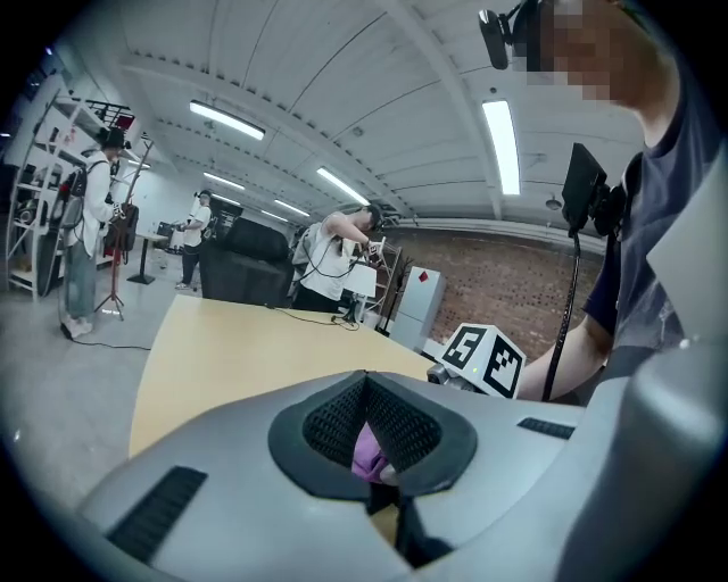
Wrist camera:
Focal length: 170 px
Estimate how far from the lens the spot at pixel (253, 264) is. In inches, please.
Approx. 31.2 in.

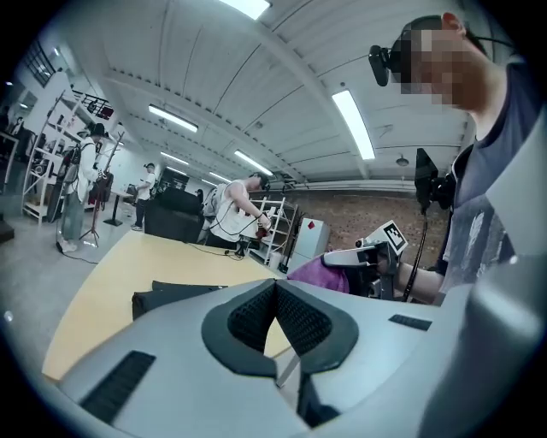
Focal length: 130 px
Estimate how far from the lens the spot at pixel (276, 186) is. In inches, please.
Approx. 184.0 in.

